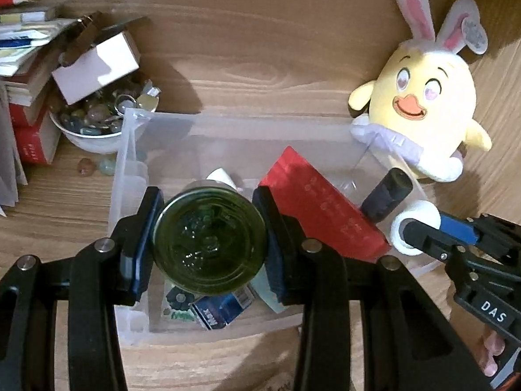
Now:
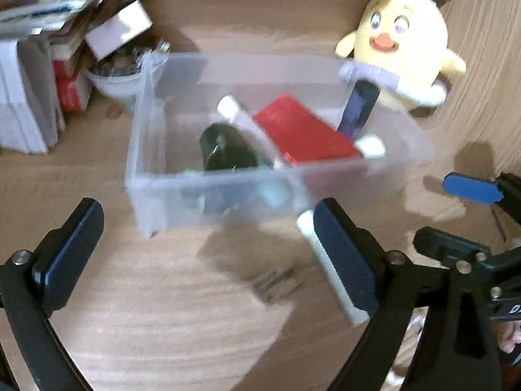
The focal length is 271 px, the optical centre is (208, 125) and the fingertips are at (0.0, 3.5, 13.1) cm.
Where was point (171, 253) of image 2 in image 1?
[155, 365]
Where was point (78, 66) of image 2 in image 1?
[44, 108]
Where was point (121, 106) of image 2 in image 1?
[97, 161]
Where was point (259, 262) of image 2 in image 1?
[253, 376]
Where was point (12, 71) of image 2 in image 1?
out of view
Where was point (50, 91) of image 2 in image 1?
[7, 142]
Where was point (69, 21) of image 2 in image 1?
[28, 60]
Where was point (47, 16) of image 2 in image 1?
[1, 49]
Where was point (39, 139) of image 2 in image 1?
out of view
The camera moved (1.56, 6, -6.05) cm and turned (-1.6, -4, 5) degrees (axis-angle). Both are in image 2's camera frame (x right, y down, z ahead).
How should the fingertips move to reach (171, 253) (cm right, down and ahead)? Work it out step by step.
Same point in image 1: (155, 365)
Lens distortion: too large to triangulate
Estimated depth: about 19.3 cm
Right of the camera: about -2.9 cm
Down from the camera: about 9.9 cm
From the fingertips = (right, down, depth) - fingertips = (-2.9, 9.9, 19.3) - (0.0, 3.5, 13.1) = (-2.9, 6.4, 6.2) cm
Would the fingertips close on that exact spot? no
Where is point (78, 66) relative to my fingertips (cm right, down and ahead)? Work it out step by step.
Same point in image 1: (44, 108)
Lens distortion: too large to triangulate
Estimated depth: about 28.2 cm
Right of the camera: about -15.0 cm
Down from the camera: about -6.9 cm
From the fingertips = (right, down, depth) - fingertips = (-15.0, -6.9, 28.2) - (0.0, 3.5, 13.1) = (-15.0, -10.4, 15.1) cm
Would the fingertips close on that exact spot? no
